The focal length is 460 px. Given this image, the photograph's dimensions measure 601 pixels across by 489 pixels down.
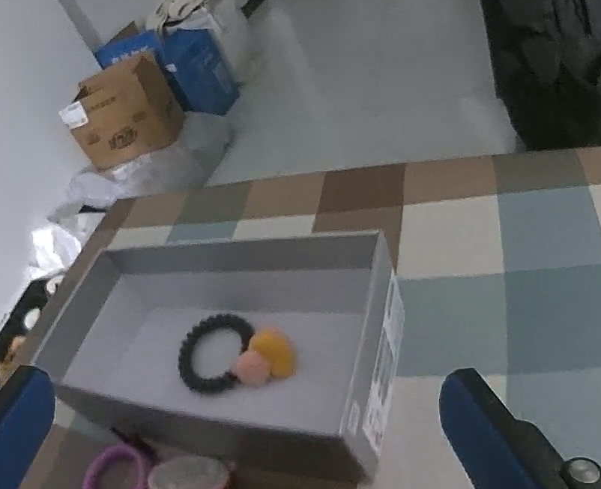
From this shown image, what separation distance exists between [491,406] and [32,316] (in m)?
1.13

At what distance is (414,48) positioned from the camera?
1370 mm

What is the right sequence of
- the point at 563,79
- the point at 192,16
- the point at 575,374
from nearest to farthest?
the point at 575,374 → the point at 563,79 → the point at 192,16

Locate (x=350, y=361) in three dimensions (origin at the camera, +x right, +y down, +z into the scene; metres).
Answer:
(0.026, 0.060, 0.233)

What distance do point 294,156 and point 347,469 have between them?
1.04m

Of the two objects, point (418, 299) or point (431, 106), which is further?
point (431, 106)

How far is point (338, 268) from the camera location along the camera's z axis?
0.23m

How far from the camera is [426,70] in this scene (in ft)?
4.10

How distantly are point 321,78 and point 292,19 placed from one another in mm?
722

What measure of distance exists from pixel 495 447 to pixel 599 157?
10.37 inches

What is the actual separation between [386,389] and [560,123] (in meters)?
0.36

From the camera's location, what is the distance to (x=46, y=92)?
108.9cm

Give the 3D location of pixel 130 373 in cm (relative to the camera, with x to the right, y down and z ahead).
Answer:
(-10.8, 8.4, 27.6)

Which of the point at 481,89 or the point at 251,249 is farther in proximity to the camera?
the point at 481,89

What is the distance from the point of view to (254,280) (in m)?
0.26

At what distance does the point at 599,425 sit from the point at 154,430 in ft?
0.69

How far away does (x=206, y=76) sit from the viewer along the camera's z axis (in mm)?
1351

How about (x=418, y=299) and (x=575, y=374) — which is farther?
(x=418, y=299)

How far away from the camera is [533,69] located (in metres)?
0.40

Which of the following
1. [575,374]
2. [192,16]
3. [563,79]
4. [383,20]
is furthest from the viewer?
[383,20]

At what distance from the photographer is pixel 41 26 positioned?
1.05m

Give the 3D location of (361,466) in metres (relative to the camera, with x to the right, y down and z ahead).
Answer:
(0.026, 0.087, 0.167)

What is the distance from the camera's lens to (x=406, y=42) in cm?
141.7
